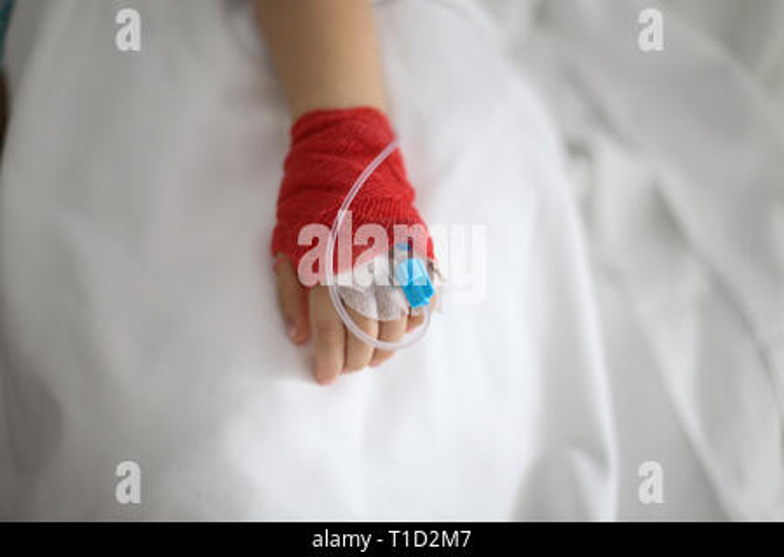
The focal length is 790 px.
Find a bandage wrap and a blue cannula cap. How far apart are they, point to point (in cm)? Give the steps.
Bandage wrap: pixel (333, 178), depth ~ 34.3 cm
Blue cannula cap: pixel (415, 282), depth ~ 32.6 cm
Offset in the image plane ~ 5.7 cm
Depth offset = 34.3 - 32.6 = 1.7 cm
Straight-line distance = sqrt(offset in the image plane**2 + depth offset**2) = sqrt(5.7**2 + 1.7**2) = 5.9 cm
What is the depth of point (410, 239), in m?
0.332
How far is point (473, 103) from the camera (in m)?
0.399
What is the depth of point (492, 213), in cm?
39.0
